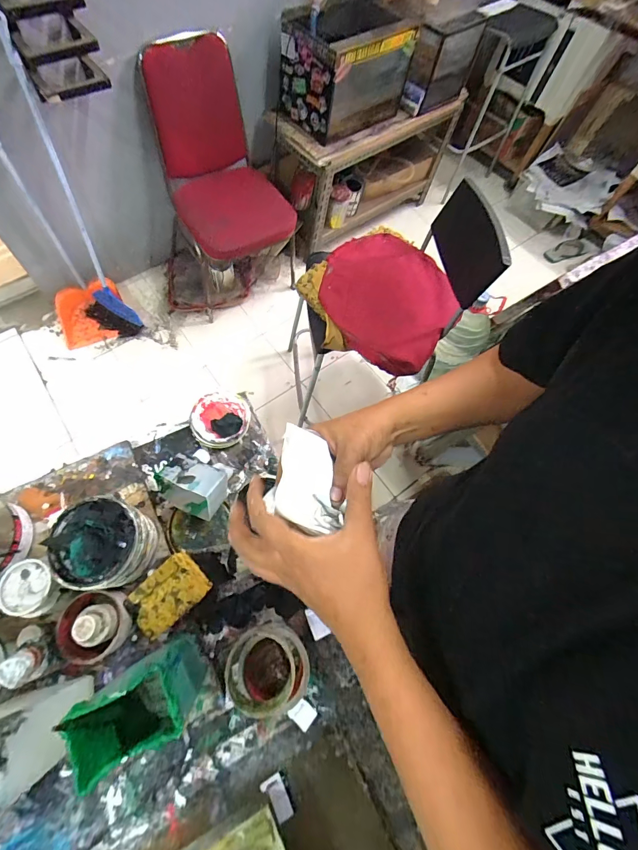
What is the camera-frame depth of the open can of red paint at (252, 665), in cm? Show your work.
Edge pixels: (267, 622), (267, 719)
True size across the line of sight ≈ 12.8 cm
Size in the image = 719 − 622 = 97 px
Focal length ≈ 370 px
Depth = focal length × true size / size in the image = 370 × 12.8 / 97 = 48.8 cm
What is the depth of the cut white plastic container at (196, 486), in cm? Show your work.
Edge pixels: (154, 476), (229, 476)
True size across the line of sight ≈ 11.7 cm
Size in the image = 229 − 154 = 75 px
Depth = focal length × true size / size in the image = 370 × 11.7 / 75 = 57.7 cm
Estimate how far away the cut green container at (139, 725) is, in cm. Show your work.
Edge pixels: (67, 758), (206, 665)
True size across the line of sight ≈ 19.0 cm
Size in the image = √((206 − 67)² + (758 − 665)²) = 167 px
Depth = focal length × true size / size in the image = 370 × 19.0 / 167 = 42.1 cm
